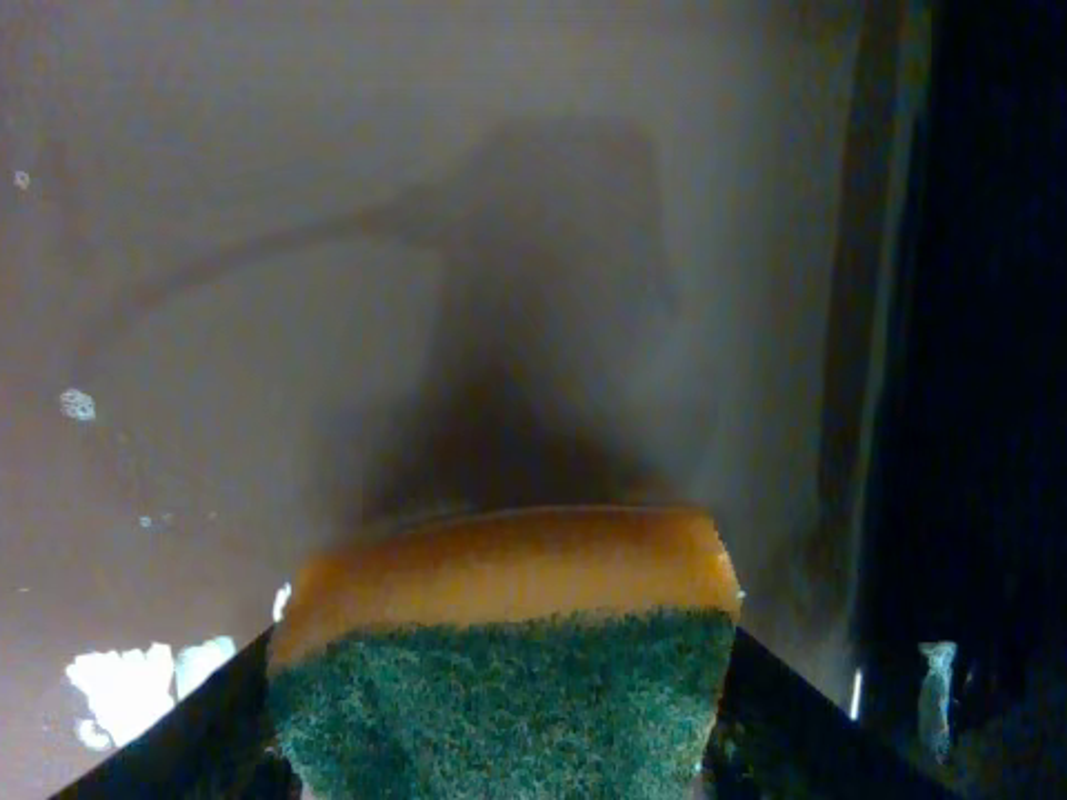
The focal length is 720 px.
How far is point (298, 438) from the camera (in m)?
0.097
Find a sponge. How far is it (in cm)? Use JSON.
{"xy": [501, 645], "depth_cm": 7.5}
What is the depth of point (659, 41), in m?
0.086
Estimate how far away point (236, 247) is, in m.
0.092
